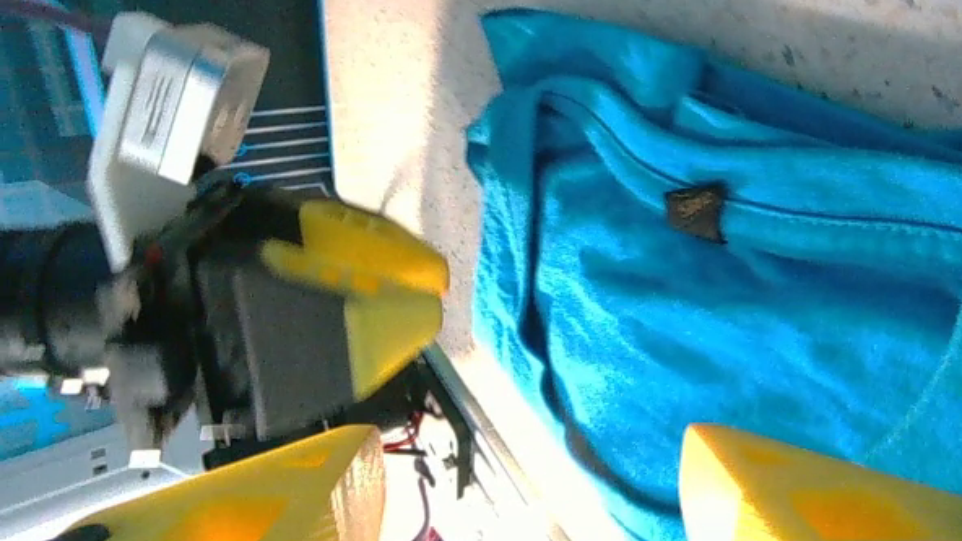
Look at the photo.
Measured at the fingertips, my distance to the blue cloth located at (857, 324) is 7.4 centimeters.
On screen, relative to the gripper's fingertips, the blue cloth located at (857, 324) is higher.
